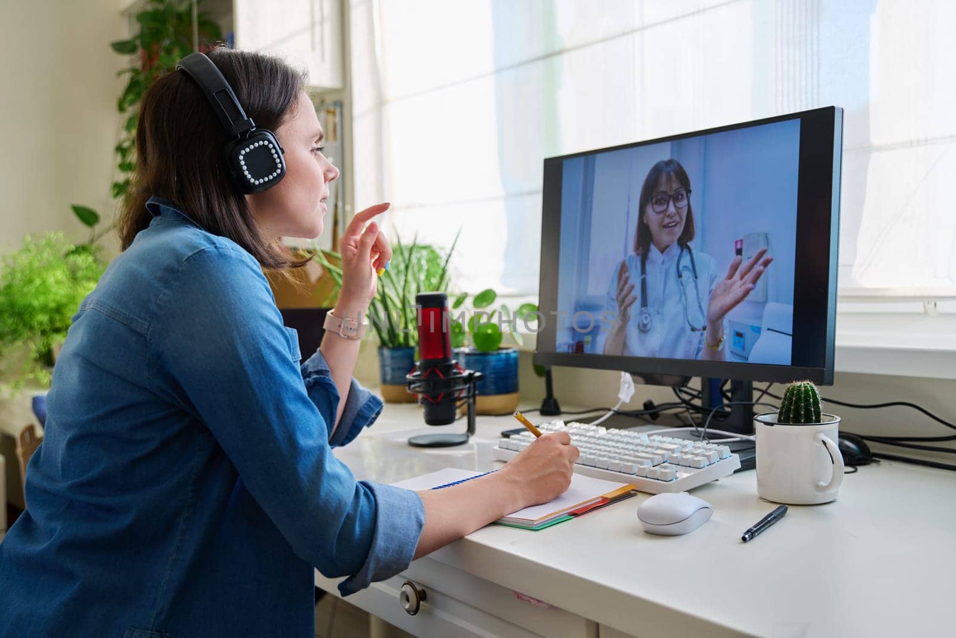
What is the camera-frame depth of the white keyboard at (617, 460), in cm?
100.0
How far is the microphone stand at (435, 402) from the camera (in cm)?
140.8
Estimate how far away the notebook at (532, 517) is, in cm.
91.2
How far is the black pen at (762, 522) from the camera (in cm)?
80.5
